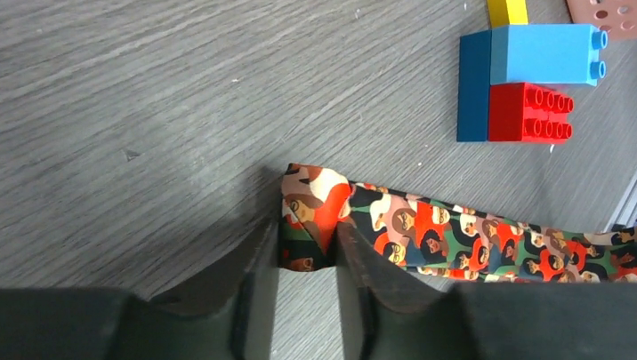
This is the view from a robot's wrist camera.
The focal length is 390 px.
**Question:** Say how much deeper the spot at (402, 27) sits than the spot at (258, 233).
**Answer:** 0.073 metres

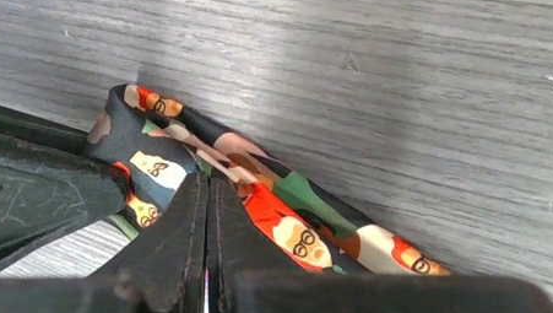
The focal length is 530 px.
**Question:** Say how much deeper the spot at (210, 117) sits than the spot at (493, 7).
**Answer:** 0.032 metres

